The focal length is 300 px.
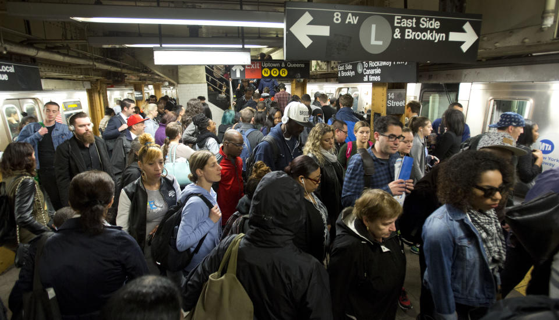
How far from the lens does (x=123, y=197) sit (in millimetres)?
2713

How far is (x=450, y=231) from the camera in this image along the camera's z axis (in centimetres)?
184

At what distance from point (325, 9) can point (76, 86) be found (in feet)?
39.4

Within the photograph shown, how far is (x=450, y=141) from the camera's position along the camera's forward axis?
4.76m

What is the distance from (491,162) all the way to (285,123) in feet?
8.27

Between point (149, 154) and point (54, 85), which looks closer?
point (149, 154)

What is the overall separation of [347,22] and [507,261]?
8.05 feet

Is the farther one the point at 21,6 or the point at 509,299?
the point at 21,6

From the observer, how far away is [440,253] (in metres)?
1.85

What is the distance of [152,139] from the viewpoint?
359cm

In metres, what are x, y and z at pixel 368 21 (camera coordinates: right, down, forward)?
(0.89, -1.39, 2.99)

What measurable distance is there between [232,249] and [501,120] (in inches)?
141

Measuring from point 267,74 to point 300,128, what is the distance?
479 cm

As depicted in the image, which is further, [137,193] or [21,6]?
[21,6]

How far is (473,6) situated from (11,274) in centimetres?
793

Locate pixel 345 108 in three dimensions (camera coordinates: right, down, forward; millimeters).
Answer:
(1394, -1103, 6324)

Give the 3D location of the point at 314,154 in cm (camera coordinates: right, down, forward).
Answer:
(40, -6, 347)

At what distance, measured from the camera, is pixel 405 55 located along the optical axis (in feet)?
10.3

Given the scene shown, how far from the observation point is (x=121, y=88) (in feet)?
48.9

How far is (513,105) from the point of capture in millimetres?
5172

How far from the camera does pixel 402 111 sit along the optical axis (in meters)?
6.33

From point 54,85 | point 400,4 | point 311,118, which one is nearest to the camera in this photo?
point 400,4

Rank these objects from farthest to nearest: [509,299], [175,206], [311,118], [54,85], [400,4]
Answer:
[54,85] → [311,118] → [400,4] → [175,206] → [509,299]
